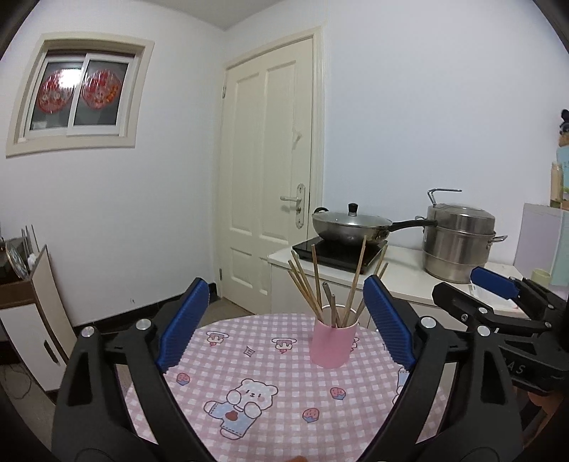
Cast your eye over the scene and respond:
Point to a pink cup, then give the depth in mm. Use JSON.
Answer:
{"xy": [333, 346], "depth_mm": 339}

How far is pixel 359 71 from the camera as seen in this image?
0.93m

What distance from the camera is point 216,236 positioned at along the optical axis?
1780mm

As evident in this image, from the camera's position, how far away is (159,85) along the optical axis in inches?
46.95

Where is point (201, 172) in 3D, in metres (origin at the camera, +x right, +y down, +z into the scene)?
(-0.678, -0.372, 1.633)

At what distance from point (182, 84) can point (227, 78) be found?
0.38m

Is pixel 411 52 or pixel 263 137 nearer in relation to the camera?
pixel 411 52

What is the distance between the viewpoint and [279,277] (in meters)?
0.76

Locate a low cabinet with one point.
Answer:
(32, 320)

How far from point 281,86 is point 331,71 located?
35.0 centimetres

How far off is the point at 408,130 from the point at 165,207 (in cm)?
159.6

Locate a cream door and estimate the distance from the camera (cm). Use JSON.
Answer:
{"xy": [270, 170], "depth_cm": 136.2}

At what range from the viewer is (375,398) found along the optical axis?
0.26 m

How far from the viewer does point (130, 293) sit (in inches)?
48.96

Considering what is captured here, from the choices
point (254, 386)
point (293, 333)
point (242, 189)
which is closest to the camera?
point (254, 386)

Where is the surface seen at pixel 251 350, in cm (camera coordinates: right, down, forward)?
(-7.3, 27.3, 39.8)

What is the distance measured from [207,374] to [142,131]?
1511mm

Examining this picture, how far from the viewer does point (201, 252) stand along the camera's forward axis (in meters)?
1.74

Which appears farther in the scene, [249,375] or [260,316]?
[260,316]

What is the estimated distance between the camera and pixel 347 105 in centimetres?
101.2
